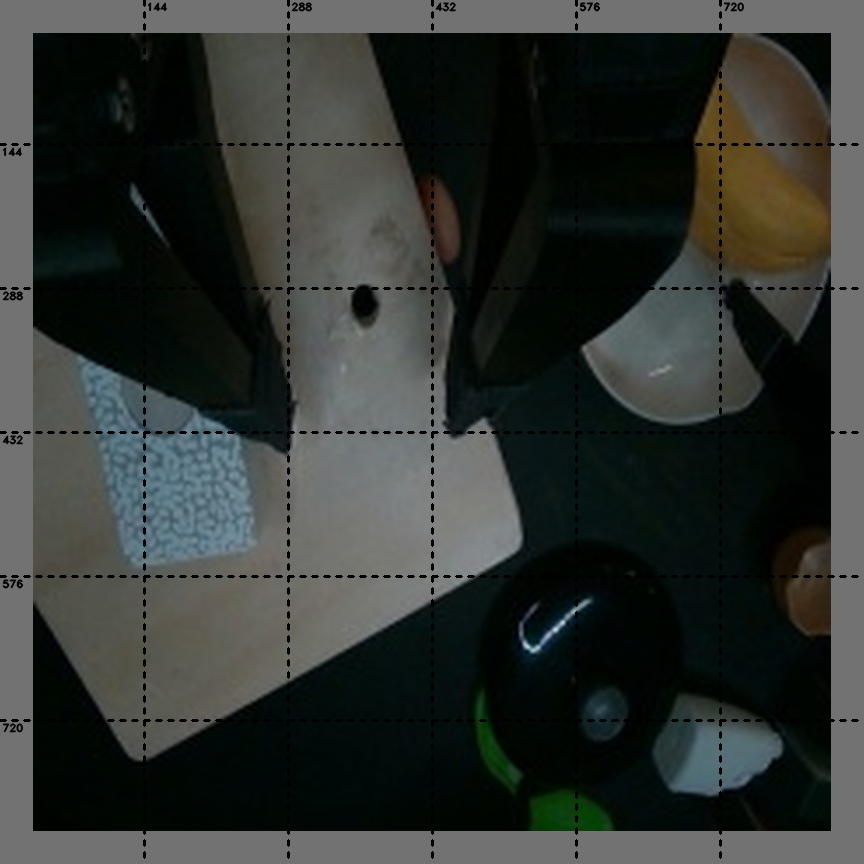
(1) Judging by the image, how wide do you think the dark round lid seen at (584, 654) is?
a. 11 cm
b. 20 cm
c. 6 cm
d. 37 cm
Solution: a.
